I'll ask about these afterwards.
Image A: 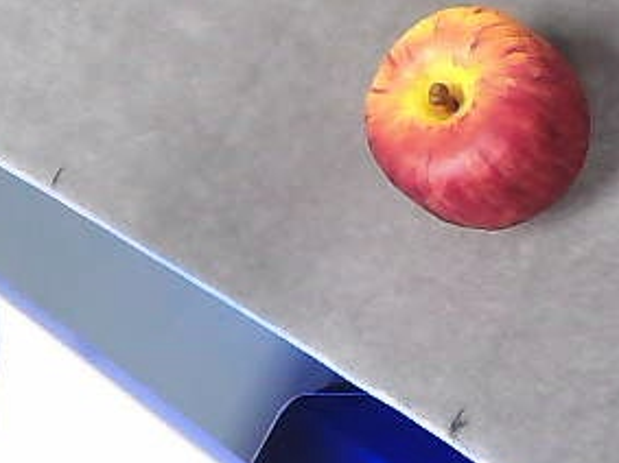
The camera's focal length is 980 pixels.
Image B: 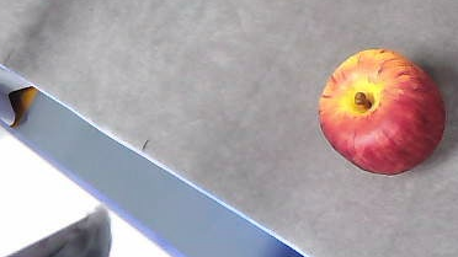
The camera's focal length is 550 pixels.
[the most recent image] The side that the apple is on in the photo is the right.
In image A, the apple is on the right.
